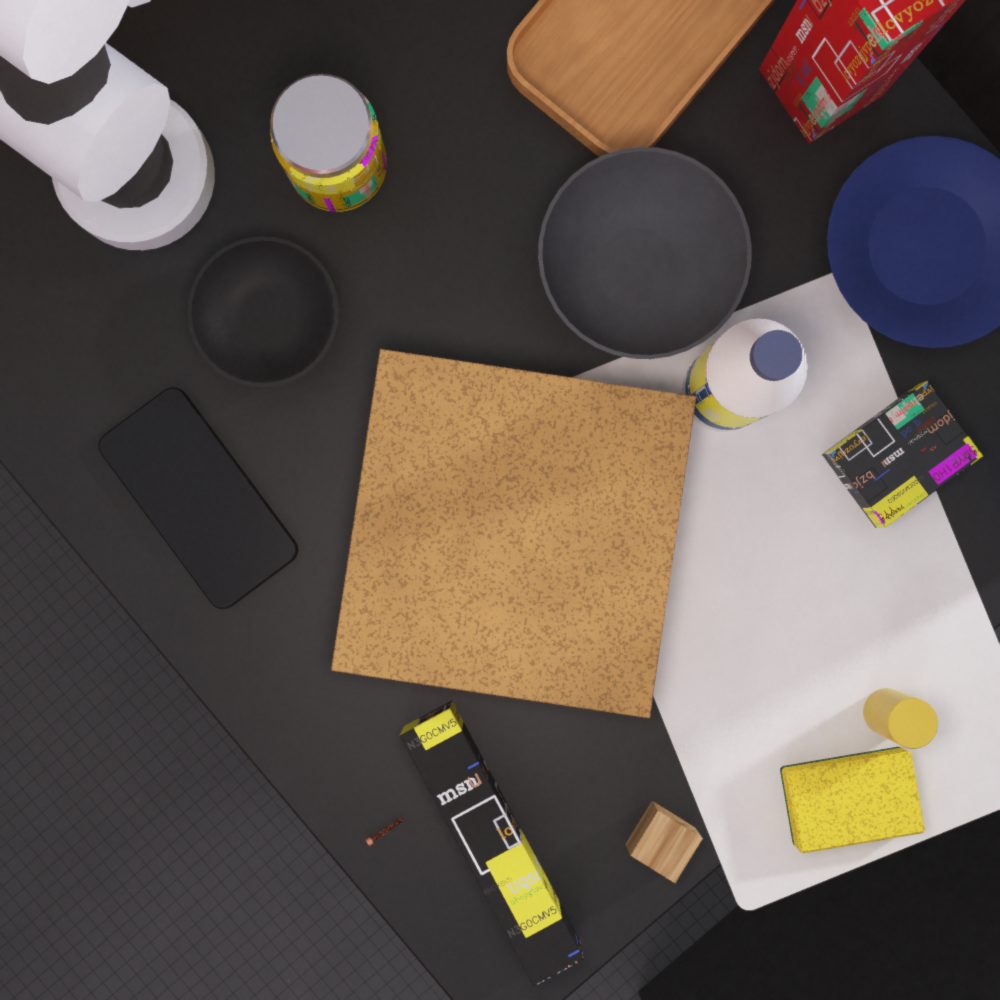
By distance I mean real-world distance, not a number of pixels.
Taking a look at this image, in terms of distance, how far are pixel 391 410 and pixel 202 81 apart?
12.04 inches

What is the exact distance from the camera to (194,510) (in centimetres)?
99.7

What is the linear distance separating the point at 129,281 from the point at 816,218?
52.1cm

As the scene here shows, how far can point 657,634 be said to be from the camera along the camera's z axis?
36.68 inches

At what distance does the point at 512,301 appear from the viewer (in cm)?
101.0

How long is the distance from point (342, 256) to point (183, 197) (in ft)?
0.403

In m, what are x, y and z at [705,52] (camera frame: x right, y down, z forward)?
(0.156, -0.339, 1.013)

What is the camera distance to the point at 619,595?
36.71 inches

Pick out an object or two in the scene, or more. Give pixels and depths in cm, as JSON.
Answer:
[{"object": "cube", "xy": [663, 842], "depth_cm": 96.1}, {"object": "box", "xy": [902, 455], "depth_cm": 97.9}]

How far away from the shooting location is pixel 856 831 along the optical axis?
3.190 ft

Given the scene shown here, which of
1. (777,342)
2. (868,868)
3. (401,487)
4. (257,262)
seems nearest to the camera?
(777,342)

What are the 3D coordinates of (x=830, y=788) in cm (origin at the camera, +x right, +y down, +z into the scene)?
(24.0, 21.0, 97.3)

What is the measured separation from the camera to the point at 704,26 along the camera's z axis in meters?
1.014

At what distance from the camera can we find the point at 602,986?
1870 mm

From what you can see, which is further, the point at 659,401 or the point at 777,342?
the point at 659,401

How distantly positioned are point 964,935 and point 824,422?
2.104ft

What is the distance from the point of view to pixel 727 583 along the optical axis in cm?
100.4

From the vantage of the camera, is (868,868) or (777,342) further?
(868,868)
